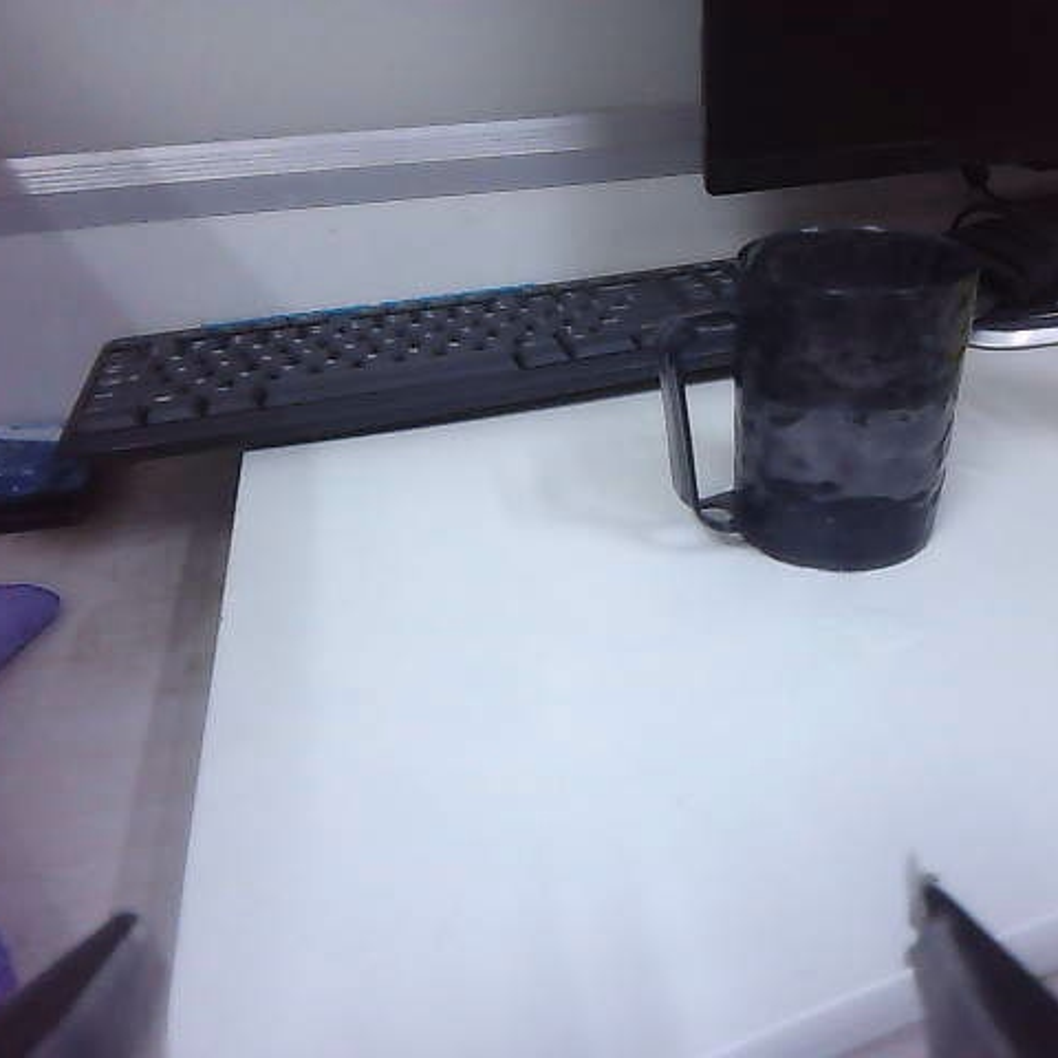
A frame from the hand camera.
**Question:** Does the cup appear somewhere other than left of the photo's centre?
**Answer:** yes

**Question:** If the image were cropped to keep only x >= width / 2, would the cup be cut out?
**Answer:** no

